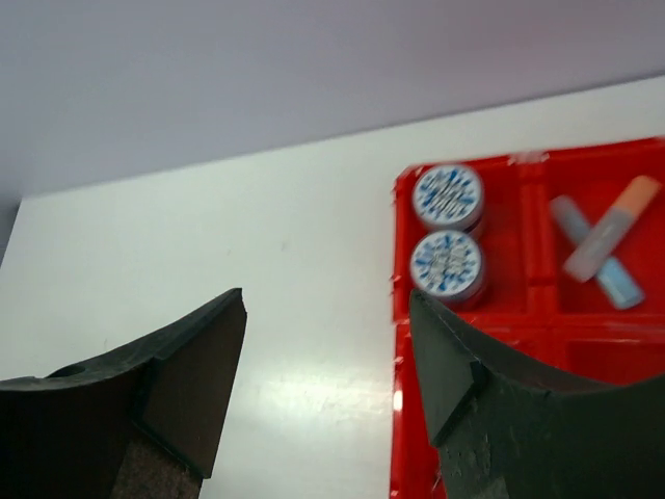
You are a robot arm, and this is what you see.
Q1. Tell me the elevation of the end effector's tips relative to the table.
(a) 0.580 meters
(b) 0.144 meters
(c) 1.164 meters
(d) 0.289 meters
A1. (d) 0.289 meters

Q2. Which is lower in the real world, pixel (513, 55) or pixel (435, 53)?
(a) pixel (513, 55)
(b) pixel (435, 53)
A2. (a) pixel (513, 55)

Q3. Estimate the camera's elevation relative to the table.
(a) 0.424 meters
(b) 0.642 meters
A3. (a) 0.424 meters

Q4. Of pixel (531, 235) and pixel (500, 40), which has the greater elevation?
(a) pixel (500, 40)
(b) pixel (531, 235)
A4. (a) pixel (500, 40)

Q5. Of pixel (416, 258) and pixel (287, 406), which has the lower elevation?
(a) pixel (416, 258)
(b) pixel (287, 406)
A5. (b) pixel (287, 406)

